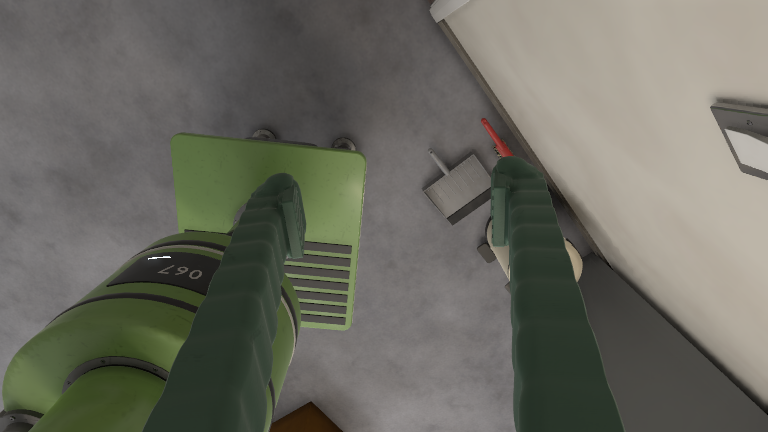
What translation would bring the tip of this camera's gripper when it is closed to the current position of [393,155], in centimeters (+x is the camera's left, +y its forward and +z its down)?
(-3.1, 133.8, -23.1)

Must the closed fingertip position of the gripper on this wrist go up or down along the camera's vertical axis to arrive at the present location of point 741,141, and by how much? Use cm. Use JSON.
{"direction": "up", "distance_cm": 5.9}

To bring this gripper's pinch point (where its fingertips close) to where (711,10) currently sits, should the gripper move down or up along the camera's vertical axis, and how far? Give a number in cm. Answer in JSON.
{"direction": "up", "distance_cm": 15.5}

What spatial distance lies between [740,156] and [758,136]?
4.8 cm

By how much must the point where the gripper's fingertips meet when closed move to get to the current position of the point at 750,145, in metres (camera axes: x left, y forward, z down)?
(-0.326, 0.125, -0.054)

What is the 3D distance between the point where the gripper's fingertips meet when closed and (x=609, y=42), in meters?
0.424

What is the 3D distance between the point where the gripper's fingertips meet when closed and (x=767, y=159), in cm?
34.9

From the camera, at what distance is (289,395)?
2.042 metres

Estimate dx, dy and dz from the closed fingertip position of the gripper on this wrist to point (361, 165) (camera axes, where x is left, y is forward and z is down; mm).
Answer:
(67, 825, -125)

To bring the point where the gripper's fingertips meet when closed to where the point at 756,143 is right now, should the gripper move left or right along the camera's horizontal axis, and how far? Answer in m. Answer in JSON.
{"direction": "right", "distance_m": 0.320}

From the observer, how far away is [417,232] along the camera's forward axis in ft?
5.563

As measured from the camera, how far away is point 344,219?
1117 millimetres

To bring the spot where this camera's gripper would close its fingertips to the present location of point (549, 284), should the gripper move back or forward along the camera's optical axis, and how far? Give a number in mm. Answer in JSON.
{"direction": "back", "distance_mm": 121}

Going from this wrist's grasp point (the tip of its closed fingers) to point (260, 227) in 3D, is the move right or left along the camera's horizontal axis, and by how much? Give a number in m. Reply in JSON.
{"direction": "left", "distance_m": 0.061}

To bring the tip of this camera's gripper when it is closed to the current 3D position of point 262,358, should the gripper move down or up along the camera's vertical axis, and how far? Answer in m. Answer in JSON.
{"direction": "down", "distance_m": 0.052}

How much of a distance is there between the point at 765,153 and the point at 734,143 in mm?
40

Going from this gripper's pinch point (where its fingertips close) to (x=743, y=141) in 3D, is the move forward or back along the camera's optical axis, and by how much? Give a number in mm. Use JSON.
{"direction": "forward", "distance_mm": 130}

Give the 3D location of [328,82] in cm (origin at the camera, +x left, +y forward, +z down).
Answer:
(20.7, 147.0, -49.7)

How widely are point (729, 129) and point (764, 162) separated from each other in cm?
4.1

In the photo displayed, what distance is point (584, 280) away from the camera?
1.623 m
